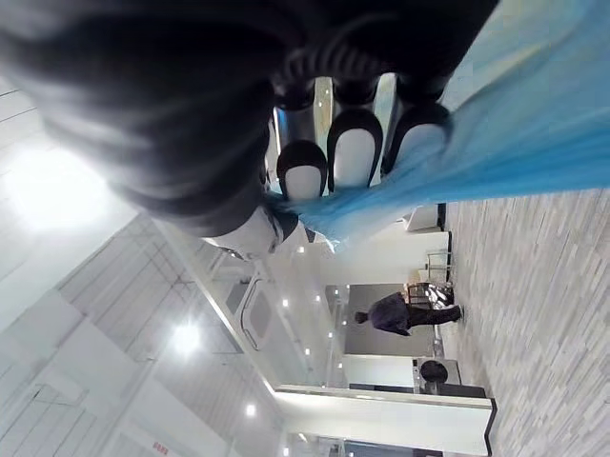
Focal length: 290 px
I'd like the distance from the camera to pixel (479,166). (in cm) 8.7 centimeters
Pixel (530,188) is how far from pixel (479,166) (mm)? 15 millimeters
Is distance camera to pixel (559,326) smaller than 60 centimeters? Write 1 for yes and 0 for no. 0
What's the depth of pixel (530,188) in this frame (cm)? 8.3 centimeters
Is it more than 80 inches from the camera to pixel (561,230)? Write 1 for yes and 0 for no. 0
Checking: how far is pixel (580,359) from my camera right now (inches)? 52.1 inches
